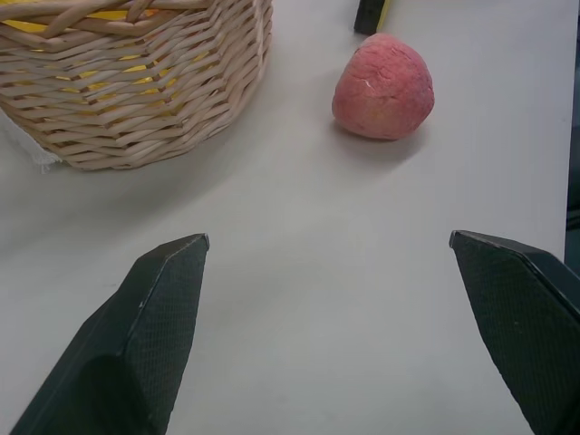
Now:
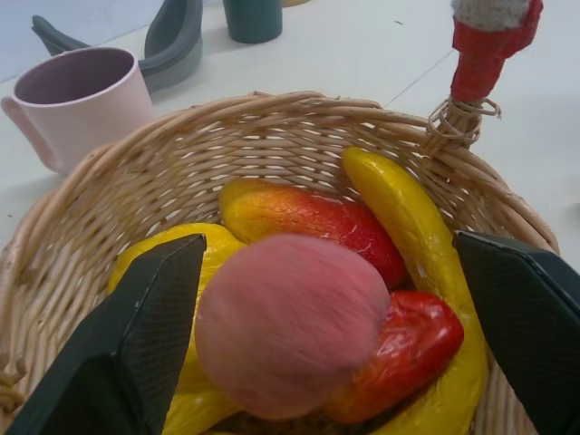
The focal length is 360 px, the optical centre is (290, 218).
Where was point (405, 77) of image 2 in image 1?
out of view
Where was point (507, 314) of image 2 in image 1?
on the gripper
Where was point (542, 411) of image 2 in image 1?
on the gripper
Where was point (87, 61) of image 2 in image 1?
out of view
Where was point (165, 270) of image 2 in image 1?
on the gripper
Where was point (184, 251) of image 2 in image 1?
on the gripper
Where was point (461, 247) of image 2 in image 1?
on the gripper
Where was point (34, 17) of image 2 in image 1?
out of view
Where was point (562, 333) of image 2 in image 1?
on the gripper
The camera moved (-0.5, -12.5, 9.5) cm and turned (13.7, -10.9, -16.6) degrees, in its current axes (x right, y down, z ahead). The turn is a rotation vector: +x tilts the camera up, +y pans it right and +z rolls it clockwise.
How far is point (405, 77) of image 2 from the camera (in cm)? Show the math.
In image 1: out of view, so can't triangulate
Depth ~ 38.9 cm
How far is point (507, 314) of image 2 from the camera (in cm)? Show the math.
In image 1: it moves with the camera, so can't triangulate
Depth ~ 7.6 cm
